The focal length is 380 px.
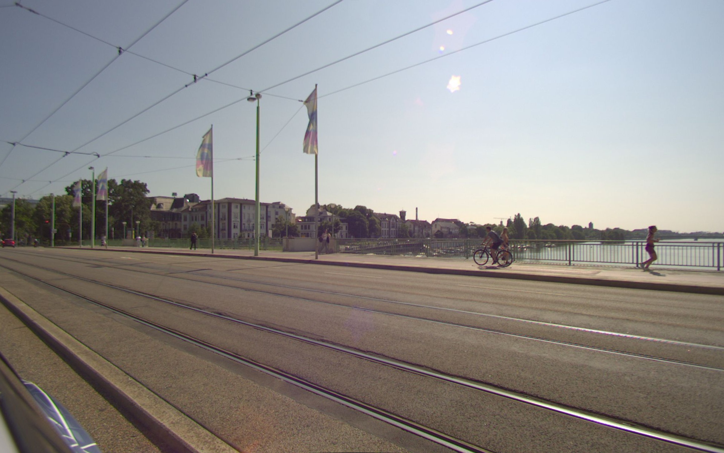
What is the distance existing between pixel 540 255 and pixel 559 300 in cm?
1003

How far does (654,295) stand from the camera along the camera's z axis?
9878mm

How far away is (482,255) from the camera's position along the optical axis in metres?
16.5

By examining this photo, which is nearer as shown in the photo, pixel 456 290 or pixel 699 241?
pixel 456 290

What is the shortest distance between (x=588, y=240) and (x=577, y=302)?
32.0 ft

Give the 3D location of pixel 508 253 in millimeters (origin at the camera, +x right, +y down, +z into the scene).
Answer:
(6414, 1160, 15839)

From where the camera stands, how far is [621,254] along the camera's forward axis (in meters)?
15.8

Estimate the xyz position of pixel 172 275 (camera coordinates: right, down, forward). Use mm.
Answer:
(-6540, 1750, 13378)

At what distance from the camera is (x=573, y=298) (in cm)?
929

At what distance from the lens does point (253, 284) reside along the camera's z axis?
1082cm

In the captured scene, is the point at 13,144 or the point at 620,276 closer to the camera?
the point at 620,276

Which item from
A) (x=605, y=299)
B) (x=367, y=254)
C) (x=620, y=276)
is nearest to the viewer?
(x=605, y=299)

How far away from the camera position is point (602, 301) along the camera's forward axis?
8.86 m

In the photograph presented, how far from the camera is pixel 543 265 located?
1659 cm

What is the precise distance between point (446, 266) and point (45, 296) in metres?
14.0

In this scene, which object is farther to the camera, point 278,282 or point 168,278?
point 168,278

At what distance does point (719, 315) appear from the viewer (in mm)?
7064

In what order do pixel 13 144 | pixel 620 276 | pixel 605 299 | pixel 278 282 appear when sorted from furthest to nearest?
pixel 13 144, pixel 620 276, pixel 278 282, pixel 605 299

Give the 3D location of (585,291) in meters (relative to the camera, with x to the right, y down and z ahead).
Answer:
(6.47, 1.82, 10.65)

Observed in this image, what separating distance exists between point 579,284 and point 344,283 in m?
7.58

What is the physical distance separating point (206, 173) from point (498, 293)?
2543 cm

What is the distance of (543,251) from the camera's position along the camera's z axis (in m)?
18.0

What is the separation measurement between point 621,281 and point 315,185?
15060 mm
